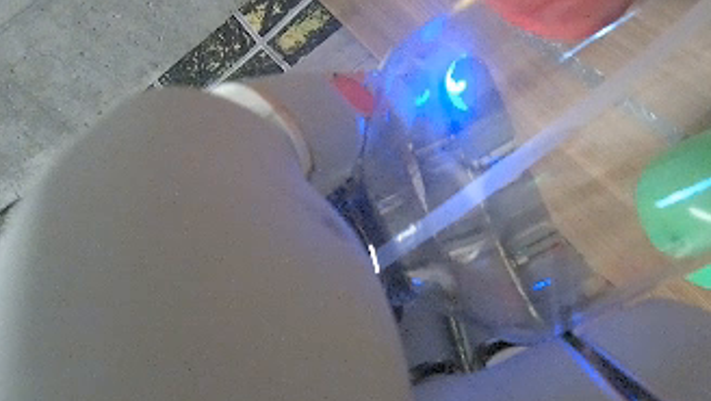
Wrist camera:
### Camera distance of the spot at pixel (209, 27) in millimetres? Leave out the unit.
1027

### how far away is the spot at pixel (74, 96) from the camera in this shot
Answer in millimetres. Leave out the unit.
983

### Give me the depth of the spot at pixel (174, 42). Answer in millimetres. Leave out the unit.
1012

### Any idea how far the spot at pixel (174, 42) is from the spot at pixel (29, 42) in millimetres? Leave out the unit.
223

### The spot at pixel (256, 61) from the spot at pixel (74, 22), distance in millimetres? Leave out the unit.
295

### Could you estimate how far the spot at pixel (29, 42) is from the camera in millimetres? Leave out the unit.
905

